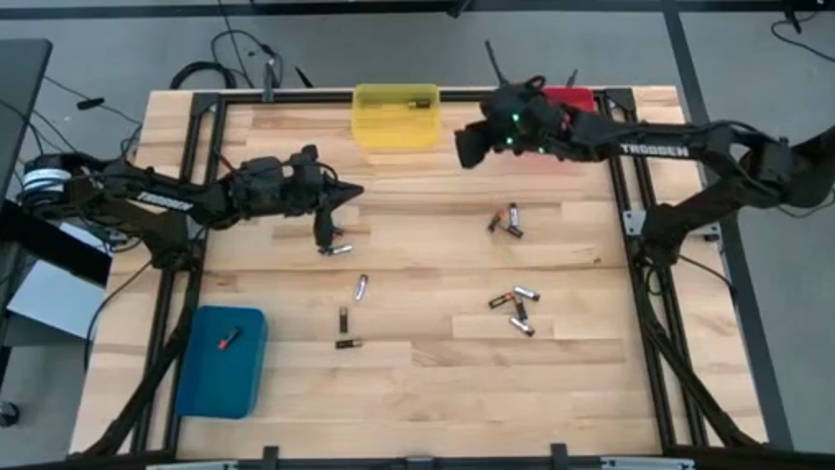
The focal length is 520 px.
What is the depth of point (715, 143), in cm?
68.1
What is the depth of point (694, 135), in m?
0.70
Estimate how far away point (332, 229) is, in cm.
87.6
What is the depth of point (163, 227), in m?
0.89
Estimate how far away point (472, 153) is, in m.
0.88
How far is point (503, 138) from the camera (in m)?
0.90
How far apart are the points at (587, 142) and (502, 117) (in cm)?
16.0
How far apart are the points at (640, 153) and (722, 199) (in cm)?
13.9
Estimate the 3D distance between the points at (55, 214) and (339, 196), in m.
0.42
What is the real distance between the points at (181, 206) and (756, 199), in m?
0.82
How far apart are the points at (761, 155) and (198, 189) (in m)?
0.82
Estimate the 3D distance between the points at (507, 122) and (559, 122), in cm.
9.8
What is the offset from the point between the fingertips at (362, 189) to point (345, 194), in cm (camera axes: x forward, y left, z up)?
-2.8, 2.7, -0.8
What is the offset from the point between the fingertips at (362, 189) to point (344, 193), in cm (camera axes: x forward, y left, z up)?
-2.7, 3.0, -0.5
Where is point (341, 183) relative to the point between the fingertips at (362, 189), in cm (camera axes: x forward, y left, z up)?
-1.7, 3.7, 1.2
